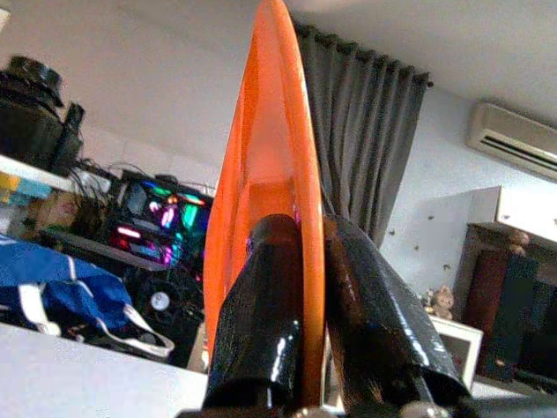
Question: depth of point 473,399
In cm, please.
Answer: I'd say 5.9 centimetres.

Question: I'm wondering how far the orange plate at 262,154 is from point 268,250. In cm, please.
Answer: Approximately 7.6 centimetres.

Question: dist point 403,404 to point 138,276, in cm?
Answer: Close to 101.6 centimetres.

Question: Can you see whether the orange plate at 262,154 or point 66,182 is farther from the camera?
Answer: I think point 66,182.

